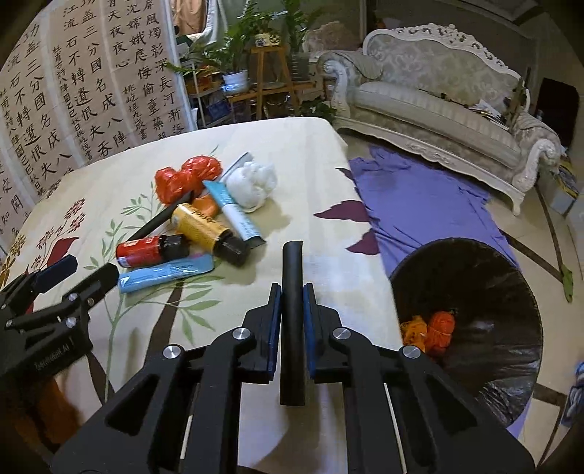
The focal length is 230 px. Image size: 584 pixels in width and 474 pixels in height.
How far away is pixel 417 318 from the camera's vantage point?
0.972 ft

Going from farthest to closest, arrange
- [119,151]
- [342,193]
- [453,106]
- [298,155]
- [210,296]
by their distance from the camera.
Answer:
[453,106], [119,151], [298,155], [342,193], [210,296]

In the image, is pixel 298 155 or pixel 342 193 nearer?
pixel 342 193

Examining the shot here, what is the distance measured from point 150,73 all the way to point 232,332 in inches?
47.57

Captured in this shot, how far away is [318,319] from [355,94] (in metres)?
1.644

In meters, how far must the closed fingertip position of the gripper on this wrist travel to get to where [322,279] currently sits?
0.030

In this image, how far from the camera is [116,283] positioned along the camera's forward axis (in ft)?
0.403

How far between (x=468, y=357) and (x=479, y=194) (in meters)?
1.390

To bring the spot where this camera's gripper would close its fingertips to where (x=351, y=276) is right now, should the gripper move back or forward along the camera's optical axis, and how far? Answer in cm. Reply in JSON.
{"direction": "forward", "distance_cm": 2.3}

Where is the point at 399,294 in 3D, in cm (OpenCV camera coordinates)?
(13.4, 7.4, 25.4)

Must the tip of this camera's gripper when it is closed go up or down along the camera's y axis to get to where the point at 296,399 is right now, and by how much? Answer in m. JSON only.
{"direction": "down", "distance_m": 0.044}

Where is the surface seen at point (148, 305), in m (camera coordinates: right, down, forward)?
(-0.113, 0.055, 0.144)

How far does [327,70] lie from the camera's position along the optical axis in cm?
130.5

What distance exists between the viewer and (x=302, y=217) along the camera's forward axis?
0.193 metres

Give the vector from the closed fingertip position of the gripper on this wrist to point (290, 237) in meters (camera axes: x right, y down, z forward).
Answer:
(-0.003, -0.035, 0.050)

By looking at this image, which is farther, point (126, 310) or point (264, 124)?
point (264, 124)

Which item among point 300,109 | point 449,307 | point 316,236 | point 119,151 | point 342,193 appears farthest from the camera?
point 300,109

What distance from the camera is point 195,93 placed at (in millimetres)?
1089

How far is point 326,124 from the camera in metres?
0.336

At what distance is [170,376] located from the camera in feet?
0.175

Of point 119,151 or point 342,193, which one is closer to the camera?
point 342,193

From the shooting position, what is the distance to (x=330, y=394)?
0.103 meters

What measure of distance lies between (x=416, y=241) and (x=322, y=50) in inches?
111.06

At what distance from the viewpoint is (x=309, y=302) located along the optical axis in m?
0.106

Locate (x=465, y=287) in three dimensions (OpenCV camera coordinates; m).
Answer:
(0.274, 0.082, 0.274)

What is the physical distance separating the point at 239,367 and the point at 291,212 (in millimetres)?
149

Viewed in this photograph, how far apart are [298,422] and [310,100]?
9.108 ft
